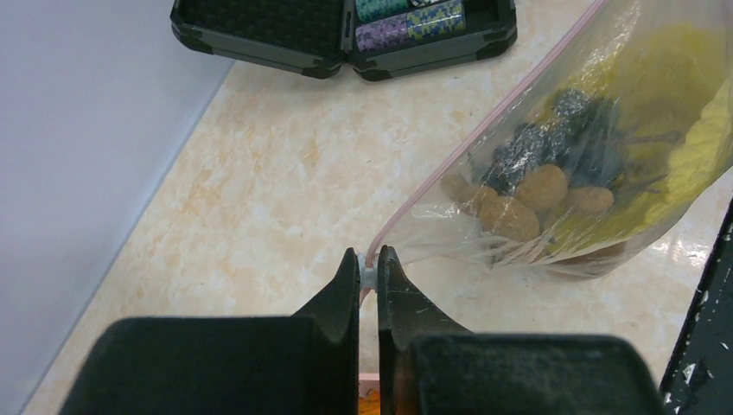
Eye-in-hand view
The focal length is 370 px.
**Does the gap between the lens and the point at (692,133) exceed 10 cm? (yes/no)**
yes

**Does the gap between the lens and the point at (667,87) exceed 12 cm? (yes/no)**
yes

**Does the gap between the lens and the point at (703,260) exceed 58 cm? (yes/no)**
no

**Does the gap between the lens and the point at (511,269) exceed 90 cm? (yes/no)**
no

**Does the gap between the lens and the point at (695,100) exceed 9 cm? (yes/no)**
yes

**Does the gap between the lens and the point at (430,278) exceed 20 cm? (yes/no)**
yes

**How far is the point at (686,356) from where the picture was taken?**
~31.2 cm

